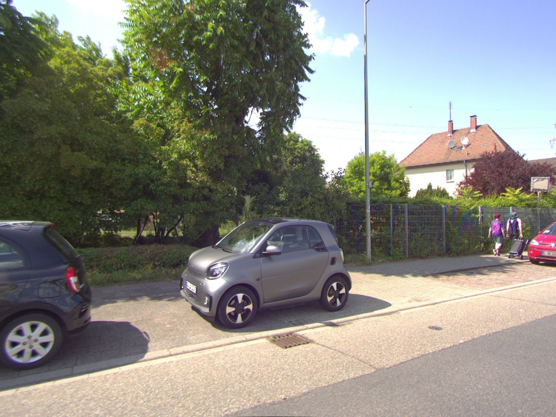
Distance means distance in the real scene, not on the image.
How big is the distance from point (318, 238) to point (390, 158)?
30.5m

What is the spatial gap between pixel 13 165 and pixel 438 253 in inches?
541

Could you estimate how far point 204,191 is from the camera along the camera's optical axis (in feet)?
31.4

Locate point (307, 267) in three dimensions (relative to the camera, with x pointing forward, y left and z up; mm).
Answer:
(5585, -472, -929)

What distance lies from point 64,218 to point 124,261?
2.32 metres

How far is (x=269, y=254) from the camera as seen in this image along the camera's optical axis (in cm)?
510

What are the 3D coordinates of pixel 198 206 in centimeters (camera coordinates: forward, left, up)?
(951, 221, 5)

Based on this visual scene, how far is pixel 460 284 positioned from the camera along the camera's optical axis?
8.12m

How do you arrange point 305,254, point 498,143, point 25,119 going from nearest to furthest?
point 305,254
point 25,119
point 498,143

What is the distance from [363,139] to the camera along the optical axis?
11163mm

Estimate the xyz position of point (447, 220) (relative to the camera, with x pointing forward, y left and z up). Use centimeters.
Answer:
(1371, -680, -47)

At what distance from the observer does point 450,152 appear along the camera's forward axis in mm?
35914

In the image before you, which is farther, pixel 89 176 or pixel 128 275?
pixel 89 176

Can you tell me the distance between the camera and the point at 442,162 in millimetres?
35968

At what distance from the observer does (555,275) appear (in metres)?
9.23

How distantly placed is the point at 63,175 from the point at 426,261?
439 inches

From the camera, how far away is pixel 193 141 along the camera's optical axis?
9.34m

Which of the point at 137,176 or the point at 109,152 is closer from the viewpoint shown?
the point at 137,176

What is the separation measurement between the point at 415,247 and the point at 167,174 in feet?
29.7

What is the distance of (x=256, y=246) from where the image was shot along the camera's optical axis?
526 cm

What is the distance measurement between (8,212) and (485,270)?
12.8m

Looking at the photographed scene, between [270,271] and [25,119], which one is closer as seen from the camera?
[270,271]

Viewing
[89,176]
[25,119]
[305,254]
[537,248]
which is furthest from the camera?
[537,248]
